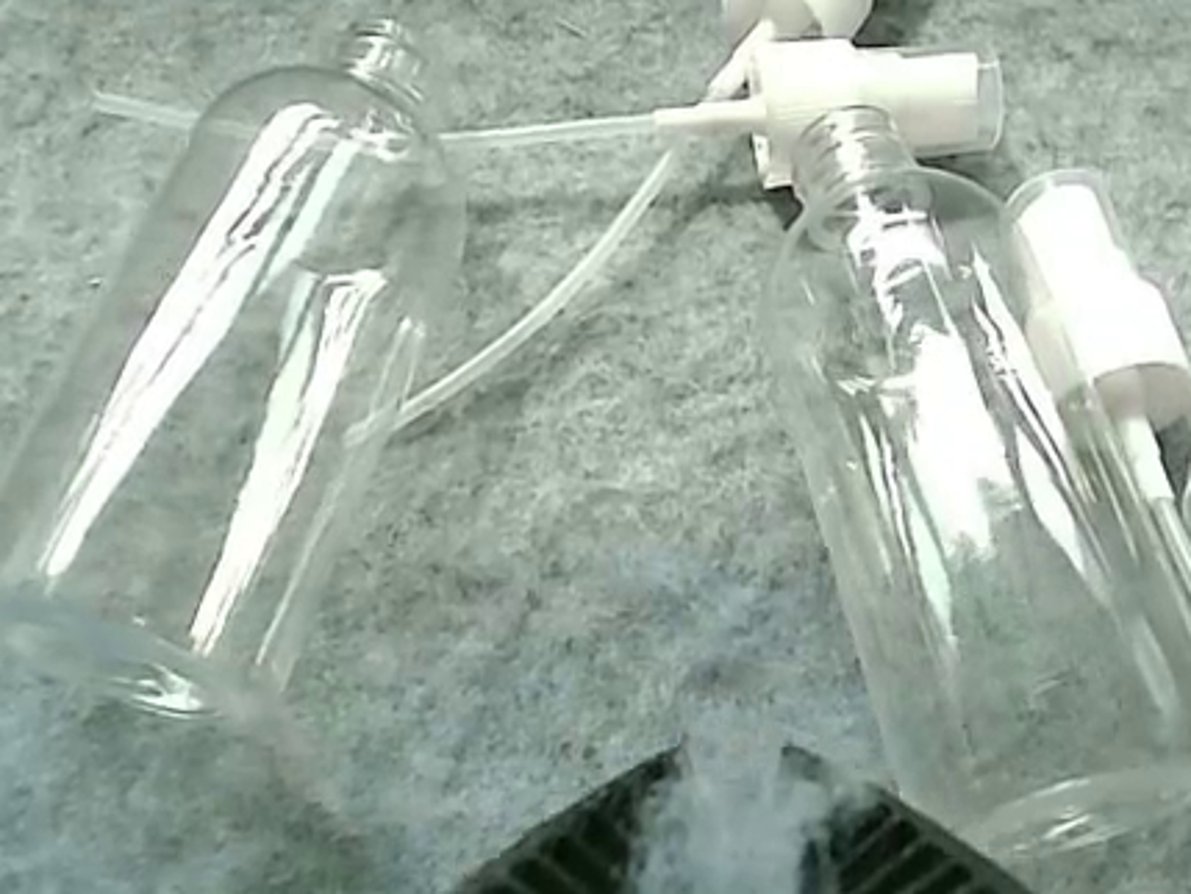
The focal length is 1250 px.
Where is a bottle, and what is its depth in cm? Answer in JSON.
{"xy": [1048, 689], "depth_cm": 15.0}
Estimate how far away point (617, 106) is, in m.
0.231
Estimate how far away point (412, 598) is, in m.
0.187
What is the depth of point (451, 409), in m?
0.203
